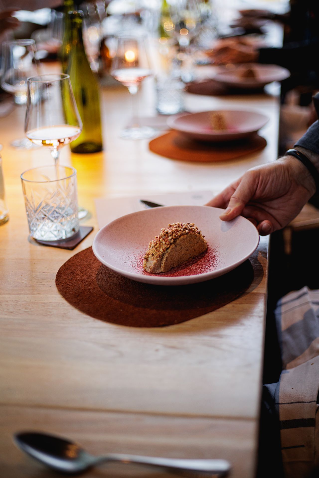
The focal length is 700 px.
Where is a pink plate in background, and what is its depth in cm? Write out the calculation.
Pixel: (149, 224)
Opposite edges: (92, 245), (259, 241)
Size in the image = √((259 − 92)² + (245 − 241)²) = 167 px
Actual size ≈ 26.2 cm
Depth = focal length × actual size ÷ size in the image = 700 × 26.2 ÷ 167 = 109.8 cm
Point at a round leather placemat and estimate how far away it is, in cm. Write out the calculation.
Pixel: (143, 297)
Opposite edges: (58, 288), (240, 294)
Size in the image = √((240 − 58)² + (294 − 288)²) = 182 px
Actual size ≈ 26.7 cm
Depth = focal length × actual size ÷ size in the image = 700 × 26.7 ÷ 182 = 102.7 cm
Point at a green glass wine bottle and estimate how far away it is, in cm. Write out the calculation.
Pixel: (83, 91)
Opposite edges: (74, 11), (91, 151)
Size in the image = √((91 − 74)² + (151 − 11)²) = 141 px
Actual size ≈ 31.6 cm
Depth = focal length × actual size ÷ size in the image = 700 × 31.6 ÷ 141 = 156.9 cm
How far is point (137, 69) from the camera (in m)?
1.675
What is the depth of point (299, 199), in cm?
126.8
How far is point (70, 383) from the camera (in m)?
0.905
